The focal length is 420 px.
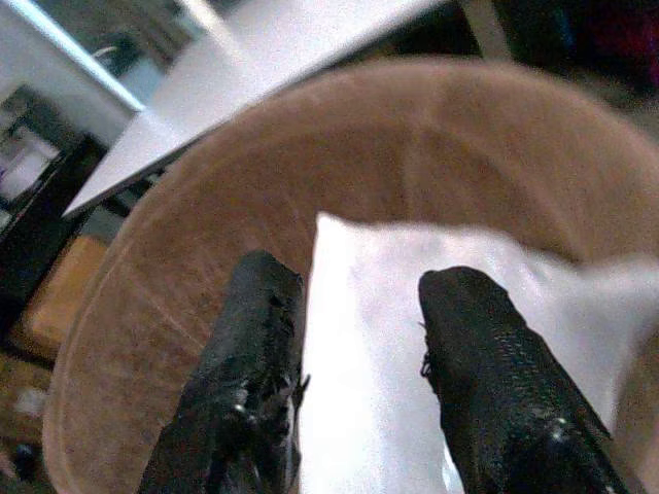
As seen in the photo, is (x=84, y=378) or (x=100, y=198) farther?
(x=100, y=198)

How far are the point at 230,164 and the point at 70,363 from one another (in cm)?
37.3

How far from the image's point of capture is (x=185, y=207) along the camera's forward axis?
1.720ft

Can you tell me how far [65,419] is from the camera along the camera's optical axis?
57.2 cm

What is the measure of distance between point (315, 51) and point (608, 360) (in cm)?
44.2

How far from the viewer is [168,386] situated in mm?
604

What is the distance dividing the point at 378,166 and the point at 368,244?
6.9cm

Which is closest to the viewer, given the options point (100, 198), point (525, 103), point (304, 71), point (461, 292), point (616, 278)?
point (461, 292)

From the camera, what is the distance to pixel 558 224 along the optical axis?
25.2 cm

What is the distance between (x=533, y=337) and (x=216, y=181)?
46.6 centimetres

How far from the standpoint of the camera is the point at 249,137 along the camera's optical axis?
47.1 cm

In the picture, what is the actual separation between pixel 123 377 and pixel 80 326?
9.4cm

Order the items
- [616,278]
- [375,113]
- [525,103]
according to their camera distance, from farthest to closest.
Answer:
1. [375,113]
2. [525,103]
3. [616,278]

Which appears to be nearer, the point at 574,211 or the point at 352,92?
the point at 574,211

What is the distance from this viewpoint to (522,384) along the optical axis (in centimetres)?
6.1

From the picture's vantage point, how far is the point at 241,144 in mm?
476

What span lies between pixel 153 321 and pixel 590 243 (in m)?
0.534

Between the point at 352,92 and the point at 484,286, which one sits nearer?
the point at 484,286

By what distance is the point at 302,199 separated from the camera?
17.00 inches

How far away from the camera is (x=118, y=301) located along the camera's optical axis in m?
0.587

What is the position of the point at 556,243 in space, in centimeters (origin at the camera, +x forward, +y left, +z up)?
(25.0, -13.6, 0.0)

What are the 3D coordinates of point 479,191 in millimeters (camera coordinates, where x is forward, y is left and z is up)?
(291, -104, 36)

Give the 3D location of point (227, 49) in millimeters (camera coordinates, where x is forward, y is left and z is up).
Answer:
(823, 203, 383)
